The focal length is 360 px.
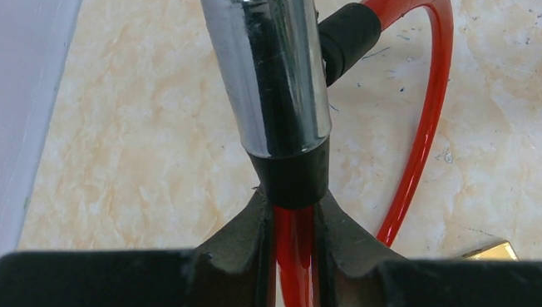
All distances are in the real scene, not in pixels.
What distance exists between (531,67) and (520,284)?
0.911 feet

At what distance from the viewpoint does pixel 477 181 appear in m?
0.248

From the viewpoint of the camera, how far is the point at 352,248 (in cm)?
7.9

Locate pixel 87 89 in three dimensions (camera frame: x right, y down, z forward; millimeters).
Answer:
(-211, -74, 427)

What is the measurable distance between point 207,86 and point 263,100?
0.287m

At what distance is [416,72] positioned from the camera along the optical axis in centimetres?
27.5

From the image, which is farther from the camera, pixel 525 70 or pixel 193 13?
pixel 193 13

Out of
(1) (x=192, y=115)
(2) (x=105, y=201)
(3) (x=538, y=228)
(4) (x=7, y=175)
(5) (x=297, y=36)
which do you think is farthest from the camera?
(4) (x=7, y=175)

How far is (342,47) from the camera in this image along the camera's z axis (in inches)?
3.79

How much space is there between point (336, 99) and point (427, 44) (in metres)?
0.084

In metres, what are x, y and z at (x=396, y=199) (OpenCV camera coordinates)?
(0.095, 0.035, 0.267)

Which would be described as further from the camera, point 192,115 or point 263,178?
point 192,115

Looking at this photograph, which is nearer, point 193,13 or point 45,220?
point 193,13

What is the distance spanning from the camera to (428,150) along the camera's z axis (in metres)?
0.259

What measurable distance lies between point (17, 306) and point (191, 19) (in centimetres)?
38.2

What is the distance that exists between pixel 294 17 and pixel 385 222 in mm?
227

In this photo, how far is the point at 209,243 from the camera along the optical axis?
0.086 metres

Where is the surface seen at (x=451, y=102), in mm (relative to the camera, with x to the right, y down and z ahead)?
(137, -38, 262)

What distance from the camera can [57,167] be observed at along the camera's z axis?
42.7 cm

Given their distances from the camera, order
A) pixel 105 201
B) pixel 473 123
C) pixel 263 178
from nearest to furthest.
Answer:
pixel 263 178 → pixel 473 123 → pixel 105 201

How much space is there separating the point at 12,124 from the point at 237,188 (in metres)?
0.308

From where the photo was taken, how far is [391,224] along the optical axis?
0.871 feet

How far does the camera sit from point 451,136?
259 millimetres
